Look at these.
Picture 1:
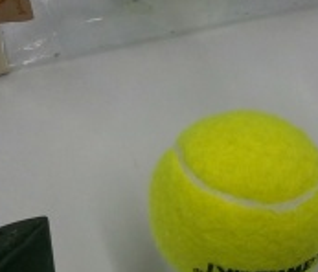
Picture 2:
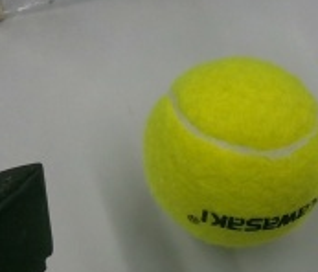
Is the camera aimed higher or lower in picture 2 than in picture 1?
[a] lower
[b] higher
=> a
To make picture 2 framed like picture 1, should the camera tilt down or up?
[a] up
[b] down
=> a
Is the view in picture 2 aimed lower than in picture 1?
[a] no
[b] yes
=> b
